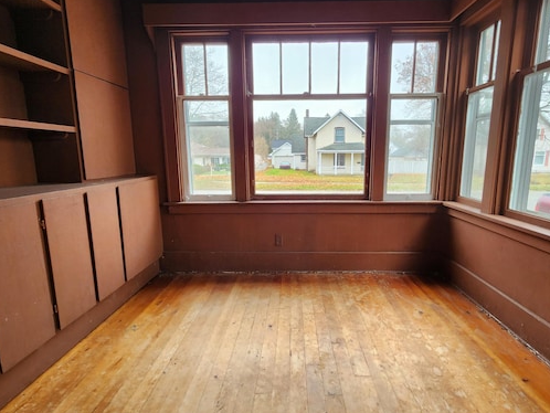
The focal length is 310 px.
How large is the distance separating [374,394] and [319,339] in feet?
1.80

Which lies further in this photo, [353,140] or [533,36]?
[353,140]

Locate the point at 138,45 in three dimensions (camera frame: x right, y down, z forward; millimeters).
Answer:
(-1299, -1538, 3050)

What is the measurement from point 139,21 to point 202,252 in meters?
2.31

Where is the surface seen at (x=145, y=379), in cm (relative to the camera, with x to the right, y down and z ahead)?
(-72, 97, 172)

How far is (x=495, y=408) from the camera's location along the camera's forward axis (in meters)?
1.40

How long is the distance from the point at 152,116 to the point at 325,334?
2.59 m

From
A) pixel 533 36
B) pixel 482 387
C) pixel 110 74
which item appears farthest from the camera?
pixel 110 74

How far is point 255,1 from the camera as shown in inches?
113

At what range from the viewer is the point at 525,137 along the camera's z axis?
2088 millimetres

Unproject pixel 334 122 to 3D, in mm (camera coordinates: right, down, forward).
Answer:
(611, -855, 3108)

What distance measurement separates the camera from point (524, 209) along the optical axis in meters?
2.10

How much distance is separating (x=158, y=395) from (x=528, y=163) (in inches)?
108

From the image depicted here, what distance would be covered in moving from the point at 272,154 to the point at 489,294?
2.29 metres

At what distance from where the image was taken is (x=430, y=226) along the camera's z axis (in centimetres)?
307

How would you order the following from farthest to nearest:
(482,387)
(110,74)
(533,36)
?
(110,74), (533,36), (482,387)

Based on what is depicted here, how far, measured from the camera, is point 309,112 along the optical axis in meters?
3.10

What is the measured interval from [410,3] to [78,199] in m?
3.13

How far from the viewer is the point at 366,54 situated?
2.98 metres

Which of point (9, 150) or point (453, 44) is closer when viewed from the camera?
point (9, 150)

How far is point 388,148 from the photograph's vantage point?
305cm

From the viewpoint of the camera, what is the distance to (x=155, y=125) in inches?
124
